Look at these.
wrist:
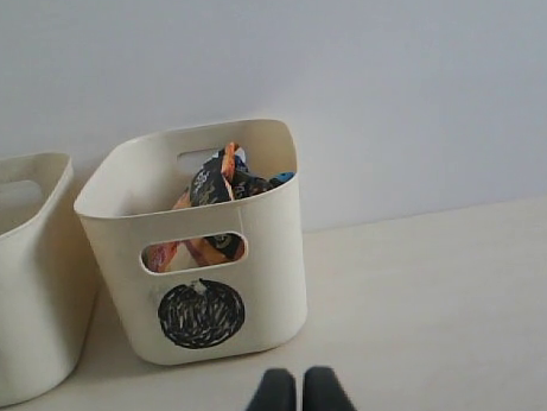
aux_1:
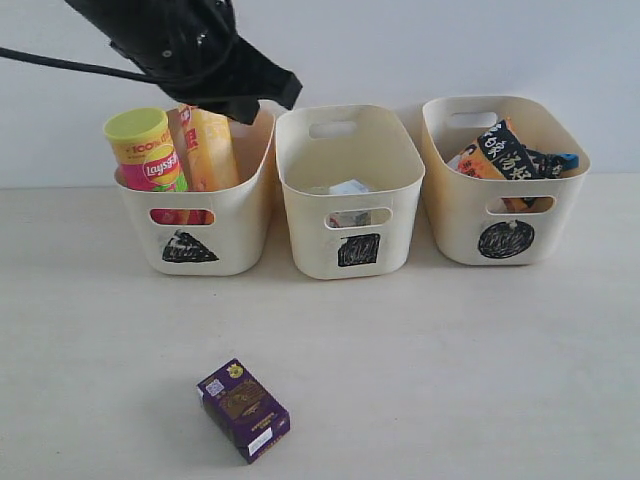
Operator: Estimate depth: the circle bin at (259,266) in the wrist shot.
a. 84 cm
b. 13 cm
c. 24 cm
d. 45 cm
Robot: d
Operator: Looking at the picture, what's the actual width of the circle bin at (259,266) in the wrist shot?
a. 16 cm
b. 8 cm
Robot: a
